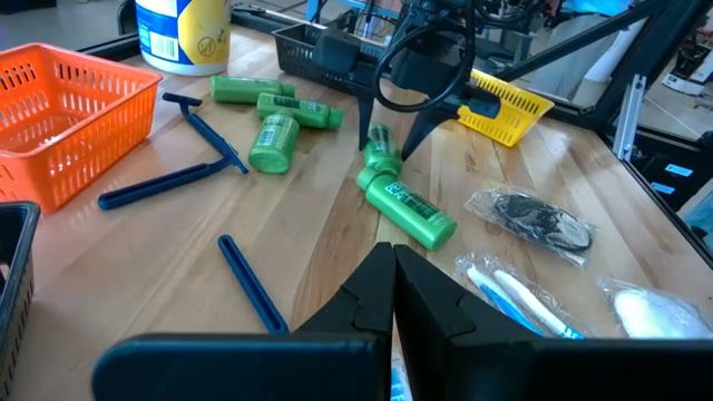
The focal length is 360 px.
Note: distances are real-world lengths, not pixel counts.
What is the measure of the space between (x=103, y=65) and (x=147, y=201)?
0.462 ft

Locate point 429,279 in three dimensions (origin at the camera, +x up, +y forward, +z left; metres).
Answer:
(-0.017, 0.080, -0.016)

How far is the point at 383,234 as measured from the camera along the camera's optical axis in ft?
1.031

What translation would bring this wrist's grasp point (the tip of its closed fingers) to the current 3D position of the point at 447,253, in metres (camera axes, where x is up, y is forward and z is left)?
(-0.024, 0.204, -0.067)

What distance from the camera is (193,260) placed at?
0.807ft

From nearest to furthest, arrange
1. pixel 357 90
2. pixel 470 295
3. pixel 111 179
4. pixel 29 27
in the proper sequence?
pixel 470 295
pixel 111 179
pixel 357 90
pixel 29 27

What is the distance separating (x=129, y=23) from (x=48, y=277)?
474mm

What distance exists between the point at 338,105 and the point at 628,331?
415mm

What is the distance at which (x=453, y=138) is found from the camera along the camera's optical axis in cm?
51.7

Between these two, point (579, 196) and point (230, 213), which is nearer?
point (230, 213)

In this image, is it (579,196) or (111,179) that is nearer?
(111,179)

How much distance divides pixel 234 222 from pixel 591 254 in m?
0.347

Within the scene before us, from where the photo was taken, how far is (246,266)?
9.54 inches

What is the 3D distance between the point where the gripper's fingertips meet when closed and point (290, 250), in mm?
177

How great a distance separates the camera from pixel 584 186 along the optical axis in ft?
1.627

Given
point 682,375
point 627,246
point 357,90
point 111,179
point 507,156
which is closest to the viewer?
point 682,375

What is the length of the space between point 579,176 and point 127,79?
57.1cm

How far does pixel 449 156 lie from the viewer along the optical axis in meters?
0.467

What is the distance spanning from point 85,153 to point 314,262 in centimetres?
18.2

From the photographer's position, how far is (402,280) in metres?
0.085

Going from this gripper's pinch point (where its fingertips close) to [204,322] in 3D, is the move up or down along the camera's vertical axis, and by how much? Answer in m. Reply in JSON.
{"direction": "down", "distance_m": 0.051}

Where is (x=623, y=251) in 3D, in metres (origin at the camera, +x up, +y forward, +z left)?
(-0.051, 0.387, -0.287)

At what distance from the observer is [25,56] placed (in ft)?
0.980

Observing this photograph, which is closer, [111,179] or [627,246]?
[111,179]

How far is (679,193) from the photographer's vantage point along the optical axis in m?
0.754

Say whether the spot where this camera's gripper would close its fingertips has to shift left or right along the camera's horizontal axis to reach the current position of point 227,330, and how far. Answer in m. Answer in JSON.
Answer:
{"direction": "left", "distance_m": 0.088}

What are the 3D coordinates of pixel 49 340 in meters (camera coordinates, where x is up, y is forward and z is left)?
(-0.071, 0.185, 0.161)
